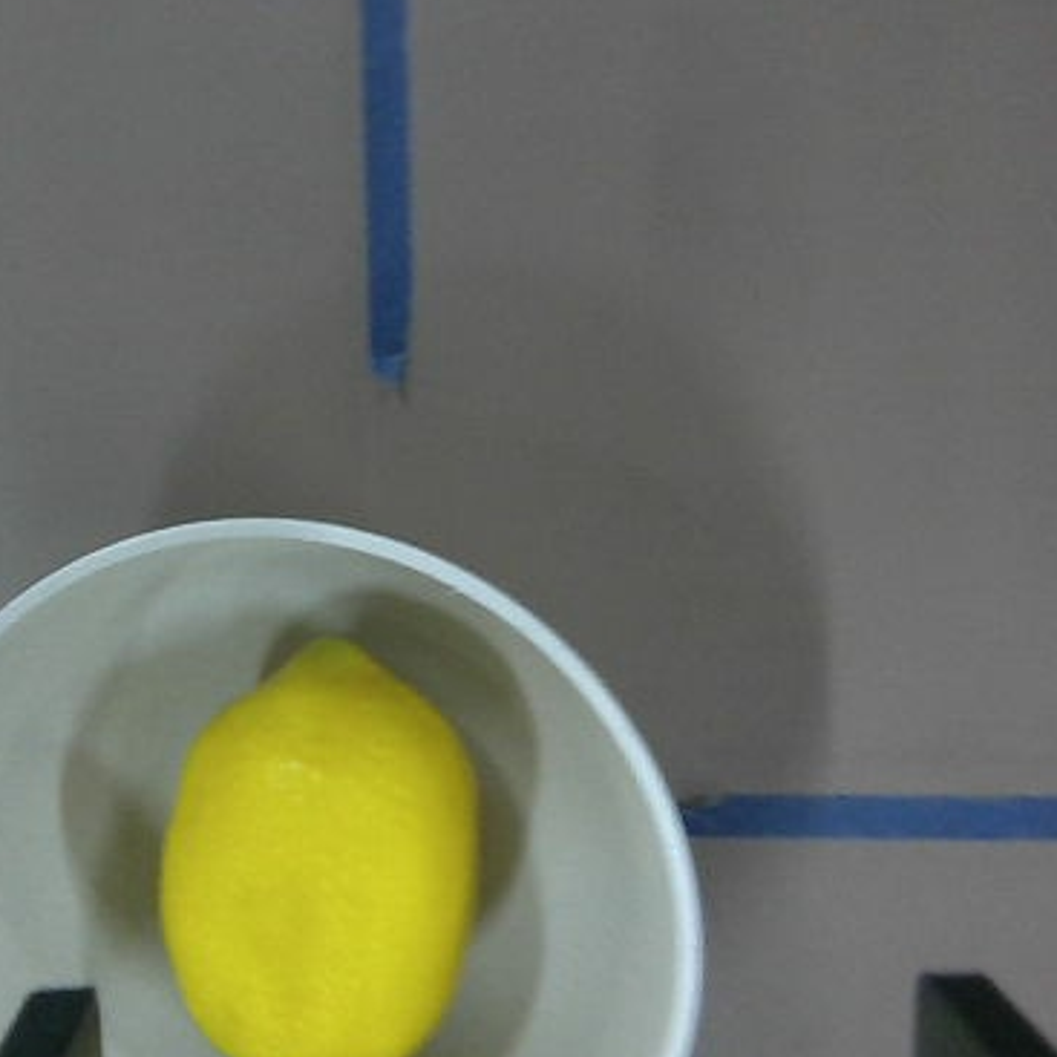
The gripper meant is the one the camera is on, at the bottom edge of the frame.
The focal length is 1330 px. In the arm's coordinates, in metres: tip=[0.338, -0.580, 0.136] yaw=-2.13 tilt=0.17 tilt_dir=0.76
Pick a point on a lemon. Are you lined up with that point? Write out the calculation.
Lemon: pixel (321, 845)
Going straight down, the gripper lands at: (554, 776)
Offset right in the picture ≈ -0.041 m
Offset up in the picture ≈ -0.004 m
Picture right, in the arm's axes = (cos(yaw), sin(yaw)) = (cos(-2.13), sin(-2.13)) = (-0.531, -0.848)
Picture up, in the arm's axes = (-sin(yaw), cos(yaw)) = (0.848, -0.531)
Move = offset right * picture right + offset up * picture up = -0.041 * (-0.531, -0.848) + (-0.004) * (0.848, -0.531) = (0.018, 0.037) m
Target = tip + move = (0.338, -0.580) + (0.018, 0.037) = (0.356, -0.543) m
Distance to move = sqrt(0.018^2 + 0.037^2) = 0.041 m
Lined up (within 0.02 m)? 0.041 >= 0.02, so no
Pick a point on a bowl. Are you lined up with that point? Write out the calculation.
Bowl: pixel (38, 758)
Going straight down, the gripper lands at: (554, 776)
Offset right in the picture ≈ -0.106 m
Offset up in the picture ≈ 0.007 m
Picture right, in the arm's axes = (cos(yaw), sin(yaw)) = (cos(-2.13), sin(-2.13)) = (-0.531, -0.848)
Picture up, in the arm's axes = (-sin(yaw), cos(yaw)) = (0.848, -0.531)
Move = offset right * picture right + offset up * picture up = -0.106 * (-0.531, -0.848) + 0.007 * (0.848, -0.531) = (0.062, 0.086) m
Target = tip + move = (0.338, -0.580) + (0.062, 0.086) = (0.400, -0.494) m
Distance to move = sqrt(0.062^2 + 0.086^2) = 0.106 m
Lined up (within 0.02 m)? 0.106 >= 0.02, so no
